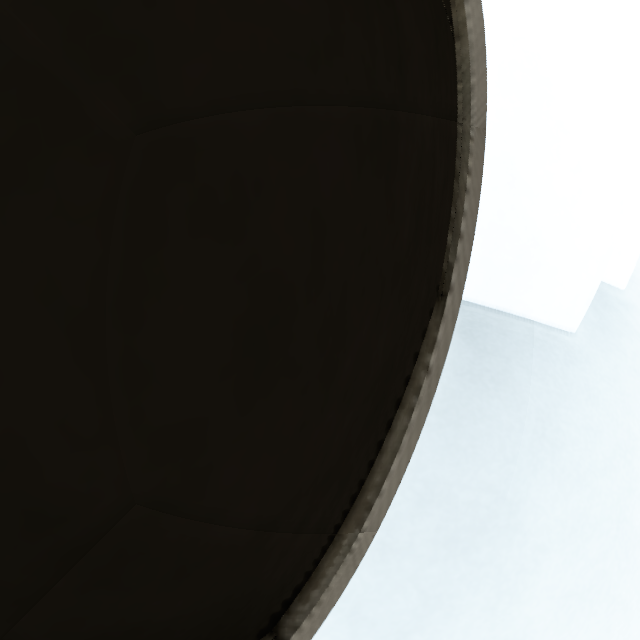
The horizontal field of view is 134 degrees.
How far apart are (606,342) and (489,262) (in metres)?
1.586

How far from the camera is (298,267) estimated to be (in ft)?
0.568

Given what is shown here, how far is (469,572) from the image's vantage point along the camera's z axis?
740mm

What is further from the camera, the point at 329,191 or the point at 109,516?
the point at 329,191

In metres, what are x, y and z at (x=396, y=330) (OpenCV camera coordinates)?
(0.172, 0.024, 0.597)

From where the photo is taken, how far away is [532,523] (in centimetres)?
82.4

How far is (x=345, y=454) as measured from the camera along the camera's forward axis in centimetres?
49.0

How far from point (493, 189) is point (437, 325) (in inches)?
45.65

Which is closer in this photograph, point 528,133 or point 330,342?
point 330,342

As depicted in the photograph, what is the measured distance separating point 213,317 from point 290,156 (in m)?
0.096

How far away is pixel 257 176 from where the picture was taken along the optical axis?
11.7 cm

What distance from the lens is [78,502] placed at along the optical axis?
0.062 meters

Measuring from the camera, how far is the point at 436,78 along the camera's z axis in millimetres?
474

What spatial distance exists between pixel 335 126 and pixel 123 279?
0.170 m

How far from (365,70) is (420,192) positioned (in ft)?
1.198

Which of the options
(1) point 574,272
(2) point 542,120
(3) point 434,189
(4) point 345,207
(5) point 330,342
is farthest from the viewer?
(1) point 574,272

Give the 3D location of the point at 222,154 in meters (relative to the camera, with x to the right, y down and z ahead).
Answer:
(-0.041, -0.069, 0.095)

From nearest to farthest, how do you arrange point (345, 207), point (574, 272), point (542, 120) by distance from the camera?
point (345, 207)
point (542, 120)
point (574, 272)

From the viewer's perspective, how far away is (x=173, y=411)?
108mm

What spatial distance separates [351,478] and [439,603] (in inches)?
36.48

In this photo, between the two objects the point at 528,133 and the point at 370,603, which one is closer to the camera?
the point at 370,603

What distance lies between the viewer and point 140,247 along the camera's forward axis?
3.06 inches

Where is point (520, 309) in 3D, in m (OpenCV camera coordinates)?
(1.790, -0.094, 1.978)
